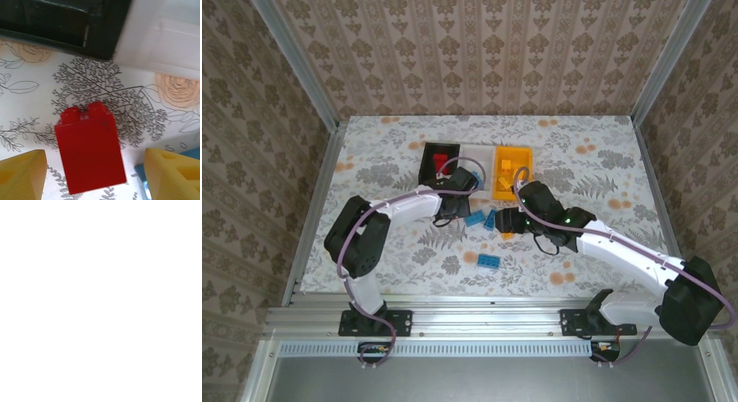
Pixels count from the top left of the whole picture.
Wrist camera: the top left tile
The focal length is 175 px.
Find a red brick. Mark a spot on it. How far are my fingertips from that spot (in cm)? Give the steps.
Where the fingertips would meet: at (95, 156), depth ≈ 9.4 cm
Red brick: at (90, 153), depth ≈ 9.1 cm
Ahead = object depth − fingertip depth = 9.1 − 9.4 = -0.3 cm
Right of the fingertips ≈ -0.2 cm
Down from the fingertips ≈ -0.3 cm
Straight-line distance = √(ahead² + right² + down²) = √((-0.3)² + (-0.2)² + (-0.3)²) = 0.5 cm
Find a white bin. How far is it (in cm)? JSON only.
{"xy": [180, 38], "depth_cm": 7.8}
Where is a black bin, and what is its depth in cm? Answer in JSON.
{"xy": [37, 11], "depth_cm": 7.7}
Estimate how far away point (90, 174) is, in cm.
9.2
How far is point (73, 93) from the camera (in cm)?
12.0
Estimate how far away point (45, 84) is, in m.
0.120
